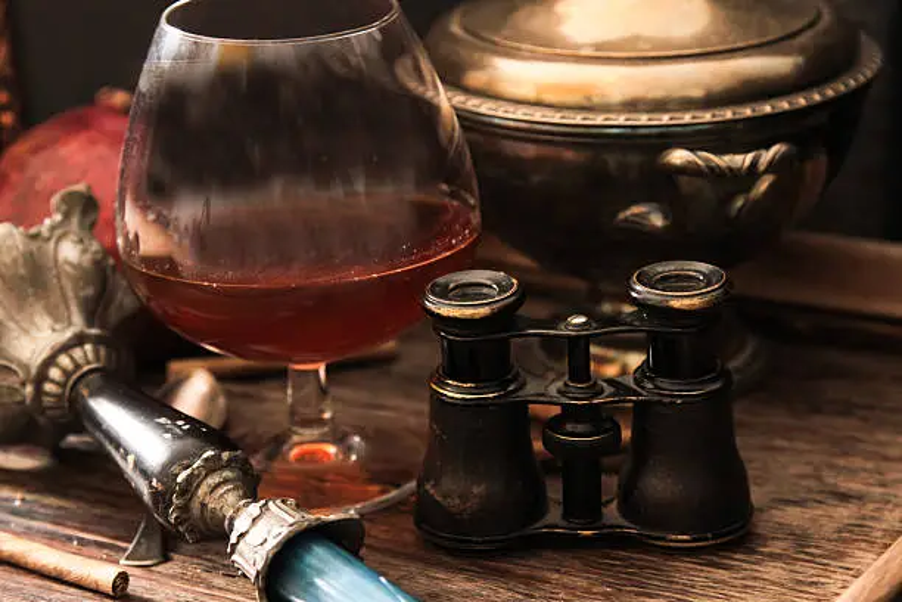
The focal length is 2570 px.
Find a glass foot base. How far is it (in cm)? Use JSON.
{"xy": [327, 474], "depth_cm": 86.1}
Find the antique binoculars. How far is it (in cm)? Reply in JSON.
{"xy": [661, 400], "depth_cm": 78.6}
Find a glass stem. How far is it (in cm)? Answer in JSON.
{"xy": [310, 403], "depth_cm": 87.1}
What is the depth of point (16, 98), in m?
1.097
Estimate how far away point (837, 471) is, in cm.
85.4
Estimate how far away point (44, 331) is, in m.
0.878
